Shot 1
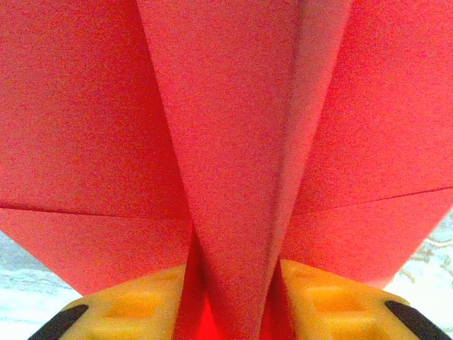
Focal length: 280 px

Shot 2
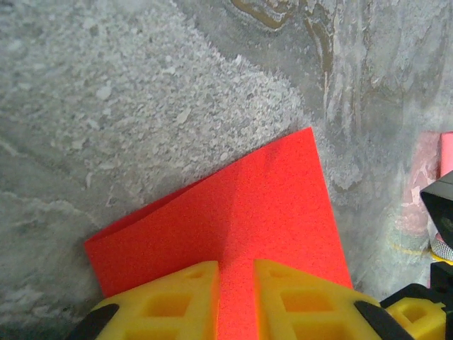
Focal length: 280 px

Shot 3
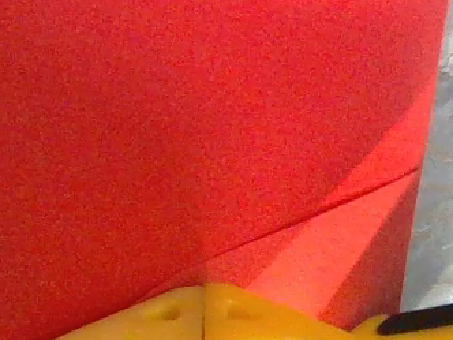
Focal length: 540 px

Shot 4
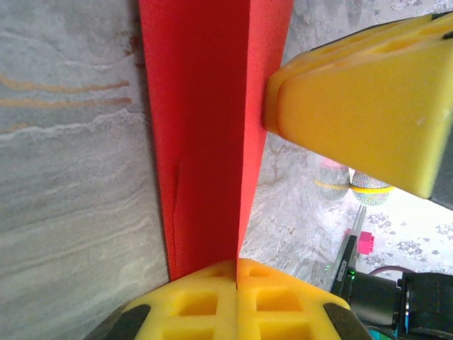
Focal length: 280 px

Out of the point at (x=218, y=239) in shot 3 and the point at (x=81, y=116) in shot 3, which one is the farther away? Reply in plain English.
Probably the point at (x=218, y=239) in shot 3.
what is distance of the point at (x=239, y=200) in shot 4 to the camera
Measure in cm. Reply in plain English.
Somewhere near 7.8 centimetres.
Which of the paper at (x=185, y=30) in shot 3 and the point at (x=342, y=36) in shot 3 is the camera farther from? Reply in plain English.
The more distant is the point at (x=342, y=36) in shot 3.
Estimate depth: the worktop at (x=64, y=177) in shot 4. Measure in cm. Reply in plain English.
I'd estimate 5.2 centimetres.
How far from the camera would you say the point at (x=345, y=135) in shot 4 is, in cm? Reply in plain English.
The point at (x=345, y=135) in shot 4 sits about 6.6 centimetres away.
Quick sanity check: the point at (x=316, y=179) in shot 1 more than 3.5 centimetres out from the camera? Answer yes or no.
Yes.
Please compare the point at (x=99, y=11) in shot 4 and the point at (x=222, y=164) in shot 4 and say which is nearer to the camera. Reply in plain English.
The point at (x=99, y=11) in shot 4 sits closer.
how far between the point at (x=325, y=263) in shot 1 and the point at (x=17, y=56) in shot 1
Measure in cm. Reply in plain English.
Somewhere around 10.3 centimetres.
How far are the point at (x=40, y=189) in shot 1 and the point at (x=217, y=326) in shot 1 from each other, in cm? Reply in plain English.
Roughly 6.7 centimetres.
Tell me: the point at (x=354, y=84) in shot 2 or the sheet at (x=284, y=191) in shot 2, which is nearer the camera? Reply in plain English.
The sheet at (x=284, y=191) in shot 2, by the look of it.
